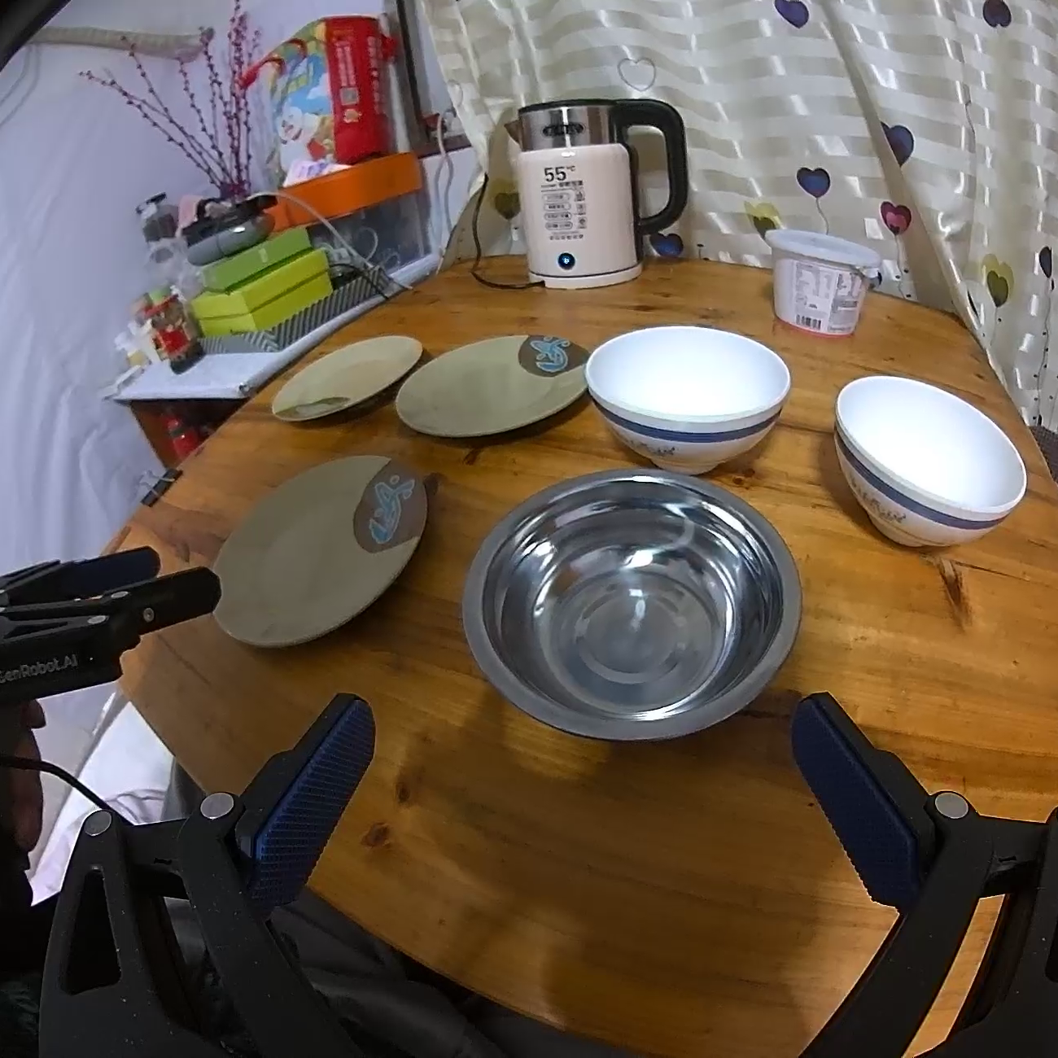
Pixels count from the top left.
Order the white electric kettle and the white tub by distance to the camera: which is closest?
The white tub
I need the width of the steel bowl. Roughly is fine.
5 inches
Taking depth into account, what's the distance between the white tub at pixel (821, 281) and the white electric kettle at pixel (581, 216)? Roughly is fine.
11 inches
